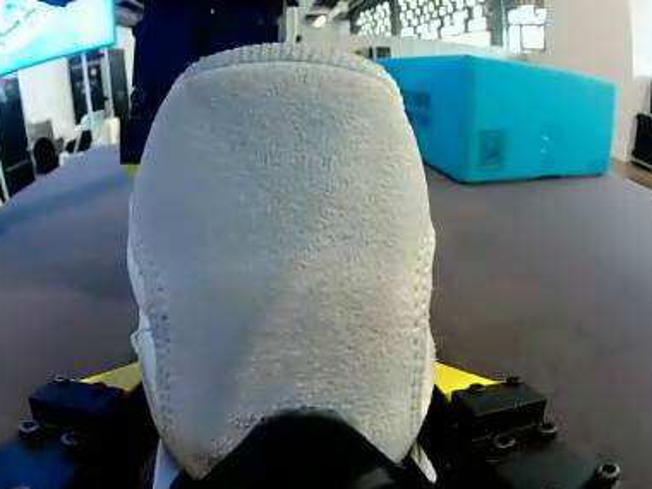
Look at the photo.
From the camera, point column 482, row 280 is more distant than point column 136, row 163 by 12.0 centimetres.
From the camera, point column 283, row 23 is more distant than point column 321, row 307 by 2.5 centimetres.
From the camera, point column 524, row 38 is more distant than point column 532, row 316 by 427.8 centimetres.
